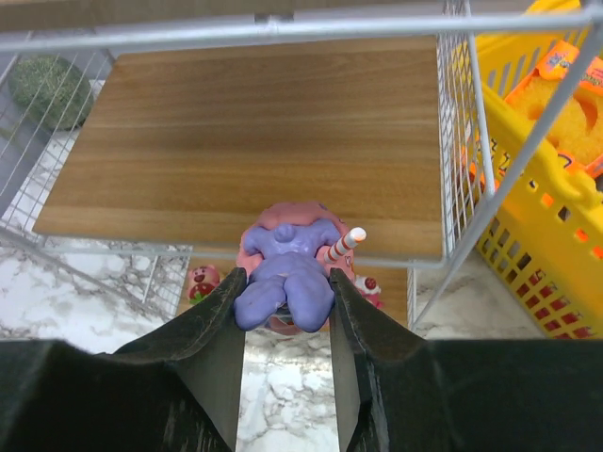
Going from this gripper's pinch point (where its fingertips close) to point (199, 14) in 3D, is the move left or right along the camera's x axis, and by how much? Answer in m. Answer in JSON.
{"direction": "left", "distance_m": 0.019}

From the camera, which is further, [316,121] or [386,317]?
[316,121]

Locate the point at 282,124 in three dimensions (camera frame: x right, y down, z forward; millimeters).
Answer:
(-16, -77, 276)

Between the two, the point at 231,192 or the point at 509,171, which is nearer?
the point at 509,171

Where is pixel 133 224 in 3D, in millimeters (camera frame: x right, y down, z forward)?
(-120, -2, 259)

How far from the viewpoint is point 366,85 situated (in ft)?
0.916

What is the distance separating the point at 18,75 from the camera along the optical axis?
58.3 centimetres

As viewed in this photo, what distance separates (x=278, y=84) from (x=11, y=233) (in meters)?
0.224

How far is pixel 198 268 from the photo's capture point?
46.4 centimetres

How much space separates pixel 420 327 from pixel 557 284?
0.512 ft

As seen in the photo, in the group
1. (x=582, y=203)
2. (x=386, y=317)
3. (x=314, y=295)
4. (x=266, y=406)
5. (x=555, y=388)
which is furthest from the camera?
(x=266, y=406)

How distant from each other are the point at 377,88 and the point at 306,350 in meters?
0.309

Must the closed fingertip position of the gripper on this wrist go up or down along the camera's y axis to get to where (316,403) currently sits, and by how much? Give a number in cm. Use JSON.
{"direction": "down", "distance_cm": 18.0}

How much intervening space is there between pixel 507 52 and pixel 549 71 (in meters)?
0.053

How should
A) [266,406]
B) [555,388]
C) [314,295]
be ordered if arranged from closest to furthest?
[555,388] < [314,295] < [266,406]

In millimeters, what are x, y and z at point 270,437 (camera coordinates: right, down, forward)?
(-37, 235, 411)

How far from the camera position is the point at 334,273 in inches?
5.28

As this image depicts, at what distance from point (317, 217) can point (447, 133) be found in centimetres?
12.8

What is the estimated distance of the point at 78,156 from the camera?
297mm

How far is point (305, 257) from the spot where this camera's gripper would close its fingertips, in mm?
11

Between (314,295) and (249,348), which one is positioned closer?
(314,295)

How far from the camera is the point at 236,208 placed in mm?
250

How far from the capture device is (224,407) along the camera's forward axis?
97 millimetres

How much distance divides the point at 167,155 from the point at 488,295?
387 millimetres

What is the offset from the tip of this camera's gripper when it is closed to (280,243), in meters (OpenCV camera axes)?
(-0.004, -0.013, 0.012)

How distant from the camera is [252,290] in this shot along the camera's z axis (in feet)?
0.410

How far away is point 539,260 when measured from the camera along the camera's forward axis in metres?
0.334
